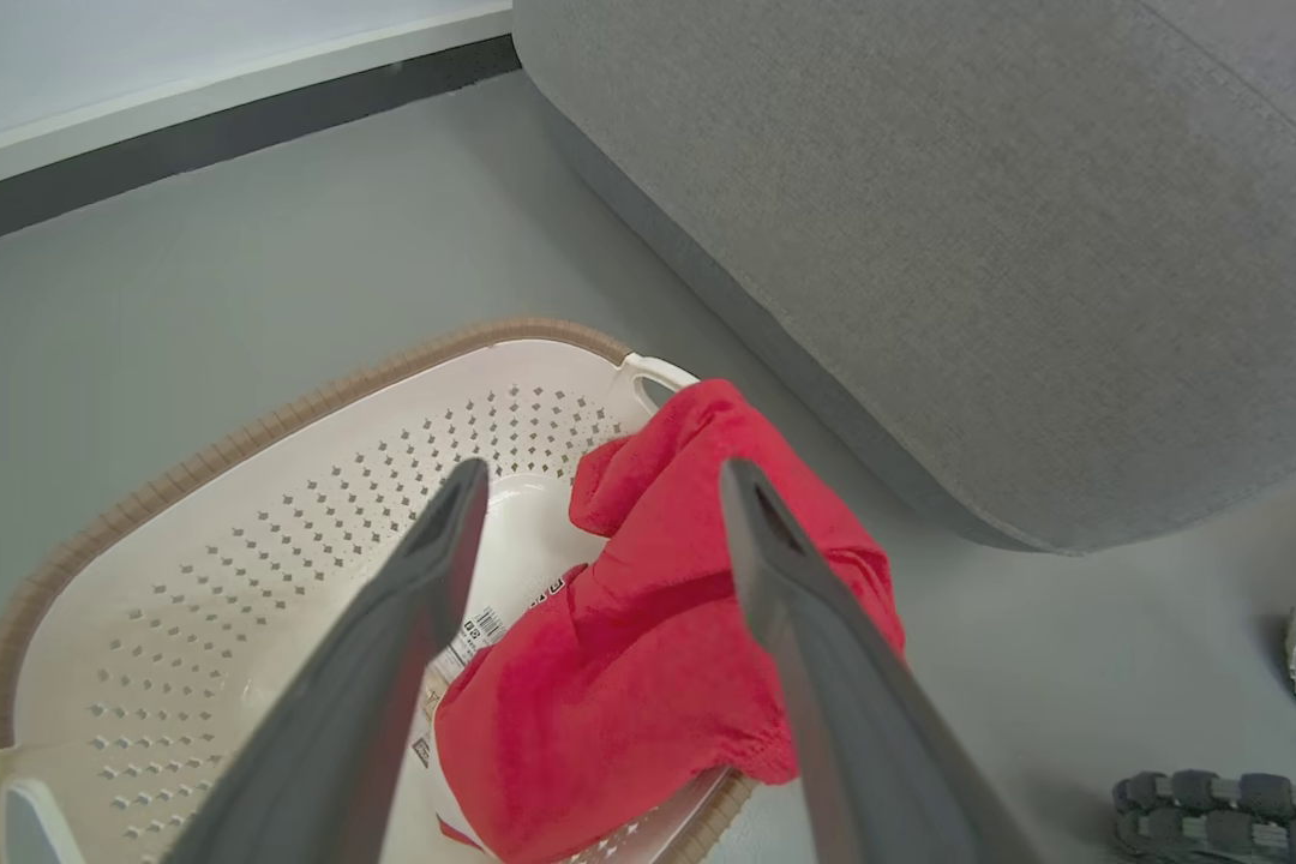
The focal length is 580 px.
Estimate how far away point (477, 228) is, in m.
0.494
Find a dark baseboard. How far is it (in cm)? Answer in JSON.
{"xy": [25, 199], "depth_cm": 39.0}
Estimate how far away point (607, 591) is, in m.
0.298
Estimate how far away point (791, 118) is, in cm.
29.3
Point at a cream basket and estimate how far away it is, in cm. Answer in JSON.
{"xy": [163, 625], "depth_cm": 24.9}
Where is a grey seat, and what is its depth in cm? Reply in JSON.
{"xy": [1007, 205], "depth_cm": 24.5}
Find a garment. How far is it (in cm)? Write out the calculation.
Location: (617, 700)
Opposite edges: (467, 819), (828, 490)
Size in pixels = sqrt((828 - 467)^2 + (819 - 490)^2) = 488 px
True size: about 23.4 cm
Depth = focal length * true size / size in pixels = 580 * 23.4 / 488 = 27.8 cm
